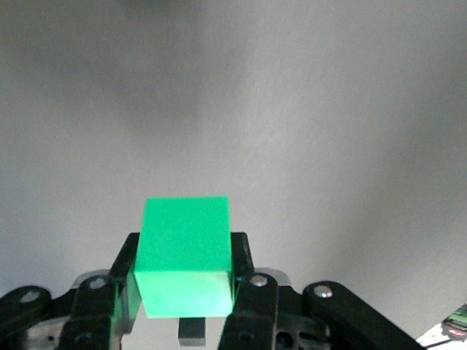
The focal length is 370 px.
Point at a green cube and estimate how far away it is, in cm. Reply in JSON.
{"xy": [185, 253], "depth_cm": 13.3}
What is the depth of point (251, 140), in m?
0.271
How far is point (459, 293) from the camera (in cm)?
45.2
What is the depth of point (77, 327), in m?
0.091
